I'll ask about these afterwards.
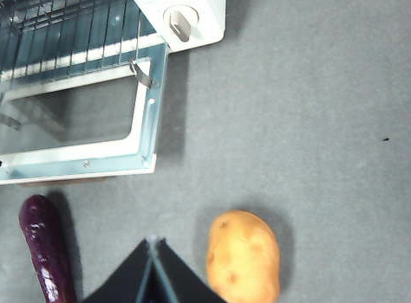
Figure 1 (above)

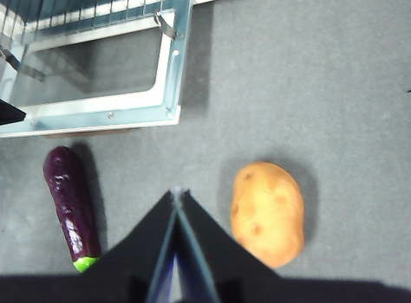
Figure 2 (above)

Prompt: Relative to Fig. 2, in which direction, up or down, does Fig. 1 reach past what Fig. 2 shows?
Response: up

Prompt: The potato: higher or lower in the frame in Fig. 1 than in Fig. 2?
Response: lower

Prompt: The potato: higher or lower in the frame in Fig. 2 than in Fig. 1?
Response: higher

